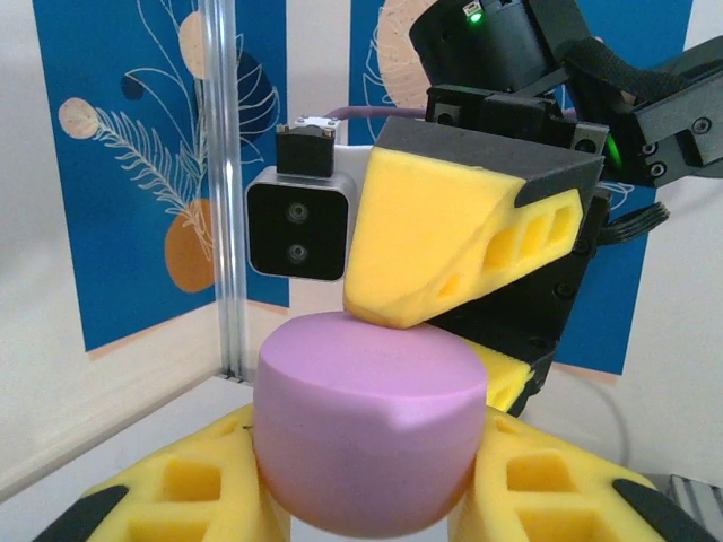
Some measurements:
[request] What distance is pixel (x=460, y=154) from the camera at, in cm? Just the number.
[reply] 9.6
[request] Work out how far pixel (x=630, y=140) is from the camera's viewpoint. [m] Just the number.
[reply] 0.187
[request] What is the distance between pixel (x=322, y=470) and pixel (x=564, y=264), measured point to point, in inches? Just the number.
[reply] 4.4
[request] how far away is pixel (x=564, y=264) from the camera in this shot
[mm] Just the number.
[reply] 144
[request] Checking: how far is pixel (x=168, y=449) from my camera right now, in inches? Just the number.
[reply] 2.8
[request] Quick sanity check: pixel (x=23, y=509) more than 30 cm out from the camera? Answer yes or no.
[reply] yes
